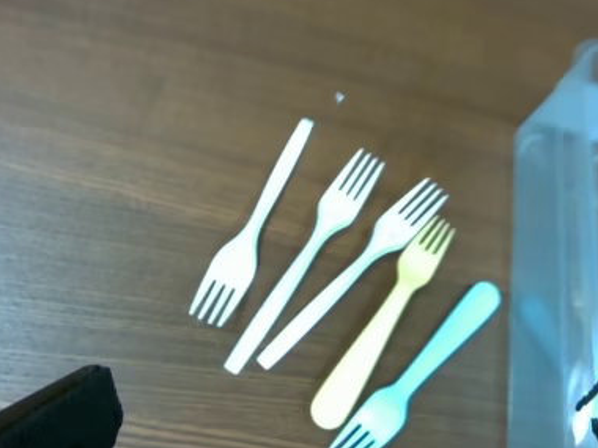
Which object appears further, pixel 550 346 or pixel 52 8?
pixel 52 8

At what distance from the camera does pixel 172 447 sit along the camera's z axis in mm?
287

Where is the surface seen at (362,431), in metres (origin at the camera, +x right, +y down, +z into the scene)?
(0.038, 0.121, 0.297)

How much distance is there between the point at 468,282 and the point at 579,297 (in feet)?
0.286

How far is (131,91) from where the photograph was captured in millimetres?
364

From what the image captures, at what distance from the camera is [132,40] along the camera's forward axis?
1.247ft

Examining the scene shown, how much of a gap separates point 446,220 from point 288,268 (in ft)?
0.408

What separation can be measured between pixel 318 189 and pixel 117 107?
146 mm

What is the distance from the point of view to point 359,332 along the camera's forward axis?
0.328 metres

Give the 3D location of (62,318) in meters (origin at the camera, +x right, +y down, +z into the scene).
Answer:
(-0.130, 0.052, 0.302)

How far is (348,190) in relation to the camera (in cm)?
36.2

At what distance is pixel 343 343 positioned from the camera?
32.4 centimetres

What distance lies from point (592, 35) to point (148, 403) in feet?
1.698

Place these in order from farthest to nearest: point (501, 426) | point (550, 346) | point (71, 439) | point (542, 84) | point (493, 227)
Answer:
1. point (542, 84)
2. point (493, 227)
3. point (550, 346)
4. point (501, 426)
5. point (71, 439)

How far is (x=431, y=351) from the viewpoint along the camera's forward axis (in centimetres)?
32.8

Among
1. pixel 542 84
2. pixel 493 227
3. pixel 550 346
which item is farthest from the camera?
pixel 542 84

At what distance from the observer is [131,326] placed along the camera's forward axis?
307mm

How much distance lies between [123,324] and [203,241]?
6.7 cm

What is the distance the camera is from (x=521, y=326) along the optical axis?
348 millimetres

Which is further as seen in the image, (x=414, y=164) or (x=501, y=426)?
(x=414, y=164)

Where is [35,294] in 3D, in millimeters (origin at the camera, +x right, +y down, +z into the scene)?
(-145, 39, 304)

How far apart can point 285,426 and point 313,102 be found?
0.228 meters

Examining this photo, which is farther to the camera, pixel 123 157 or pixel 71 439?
pixel 123 157
